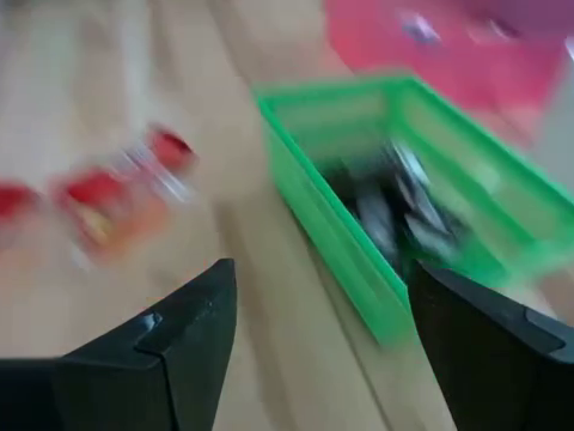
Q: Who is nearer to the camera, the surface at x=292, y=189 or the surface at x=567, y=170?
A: The surface at x=292, y=189
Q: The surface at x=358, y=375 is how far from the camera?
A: 16.9 centimetres
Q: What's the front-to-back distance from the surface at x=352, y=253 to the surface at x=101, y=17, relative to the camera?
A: 23.9 centimetres
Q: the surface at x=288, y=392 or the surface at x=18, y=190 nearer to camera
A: The surface at x=288, y=392
